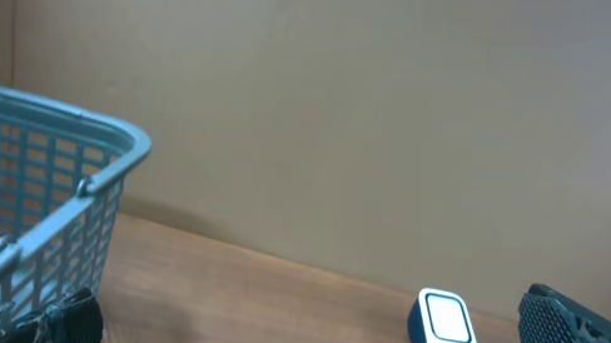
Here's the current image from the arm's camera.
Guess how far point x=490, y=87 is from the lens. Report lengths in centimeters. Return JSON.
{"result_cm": 64.4}
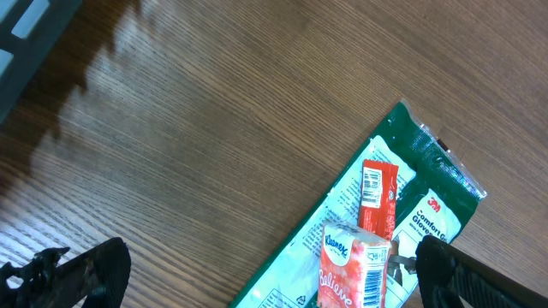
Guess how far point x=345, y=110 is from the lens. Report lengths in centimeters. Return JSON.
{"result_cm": 25.1}
